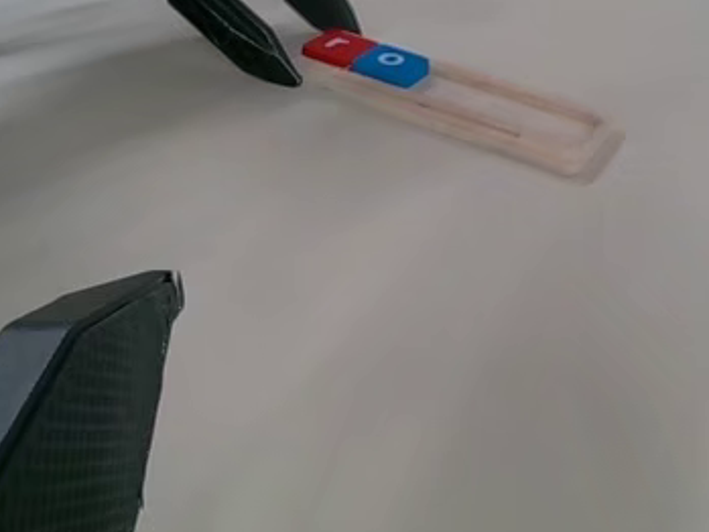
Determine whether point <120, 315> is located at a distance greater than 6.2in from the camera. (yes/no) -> No
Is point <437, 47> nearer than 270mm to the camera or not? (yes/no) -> No
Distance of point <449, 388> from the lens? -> 24.2cm
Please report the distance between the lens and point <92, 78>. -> 41.6cm
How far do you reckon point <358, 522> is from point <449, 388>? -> 5.2cm
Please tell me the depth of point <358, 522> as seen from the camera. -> 21.0cm
